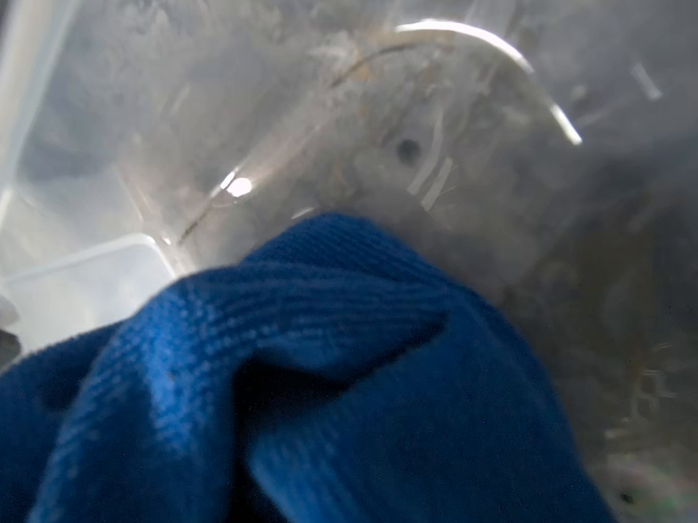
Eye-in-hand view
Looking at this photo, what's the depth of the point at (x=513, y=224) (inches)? 2.8 inches
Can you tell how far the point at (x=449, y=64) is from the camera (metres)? 0.066 metres
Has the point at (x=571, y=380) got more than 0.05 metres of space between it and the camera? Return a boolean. true
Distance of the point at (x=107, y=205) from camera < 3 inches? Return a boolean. false
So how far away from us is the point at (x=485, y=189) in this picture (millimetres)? 71 millimetres
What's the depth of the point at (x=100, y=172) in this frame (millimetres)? 107 millimetres
